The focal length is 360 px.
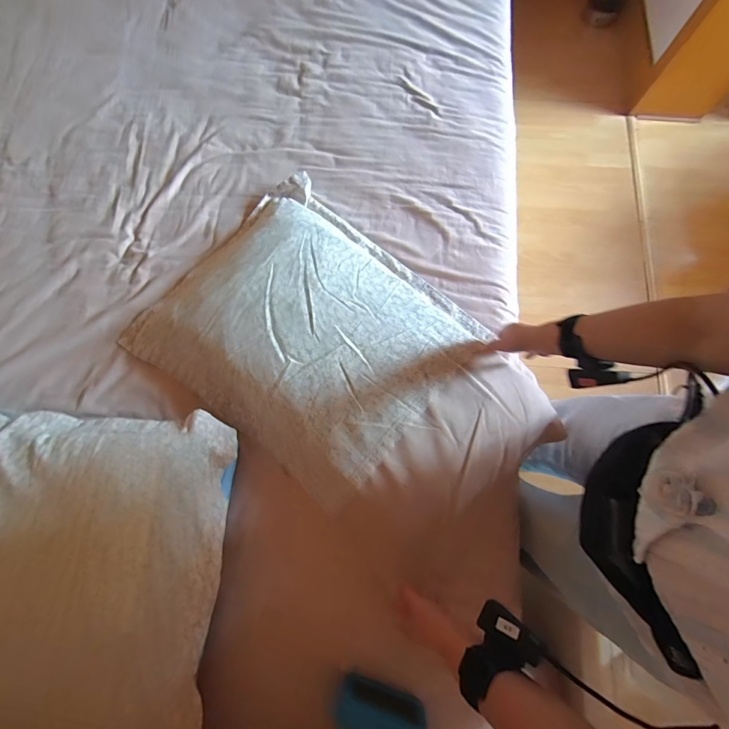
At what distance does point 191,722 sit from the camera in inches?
20.25

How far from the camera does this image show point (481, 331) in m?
0.749

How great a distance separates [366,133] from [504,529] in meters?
0.905

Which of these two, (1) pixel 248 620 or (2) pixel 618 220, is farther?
(2) pixel 618 220

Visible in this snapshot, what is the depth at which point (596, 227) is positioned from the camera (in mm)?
1311

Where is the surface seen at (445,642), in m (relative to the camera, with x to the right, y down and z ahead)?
(0.099, 0.339, 0.442)

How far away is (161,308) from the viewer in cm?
74.5

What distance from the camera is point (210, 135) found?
85.6cm

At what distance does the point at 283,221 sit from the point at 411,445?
1.700 feet

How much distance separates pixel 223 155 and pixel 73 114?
0.372 meters

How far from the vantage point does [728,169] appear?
1.328 m

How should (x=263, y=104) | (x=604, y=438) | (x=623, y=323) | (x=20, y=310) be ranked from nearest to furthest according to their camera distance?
(x=623, y=323) < (x=604, y=438) < (x=20, y=310) < (x=263, y=104)

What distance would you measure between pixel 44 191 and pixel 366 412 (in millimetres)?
885

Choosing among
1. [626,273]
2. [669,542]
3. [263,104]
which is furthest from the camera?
[626,273]

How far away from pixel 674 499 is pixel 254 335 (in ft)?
1.987

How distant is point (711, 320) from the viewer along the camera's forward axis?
1.100 ft

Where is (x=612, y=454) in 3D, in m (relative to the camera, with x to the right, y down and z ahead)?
(0.314, 0.114, 0.460)

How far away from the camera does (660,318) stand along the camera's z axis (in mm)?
382

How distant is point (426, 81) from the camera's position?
2.861 ft

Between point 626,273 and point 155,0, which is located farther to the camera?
point 626,273

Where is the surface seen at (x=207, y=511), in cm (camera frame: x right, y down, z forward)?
(-24.7, 23.2, 57.2)

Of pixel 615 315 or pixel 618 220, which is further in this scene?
pixel 618 220

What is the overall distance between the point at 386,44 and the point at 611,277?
1011mm
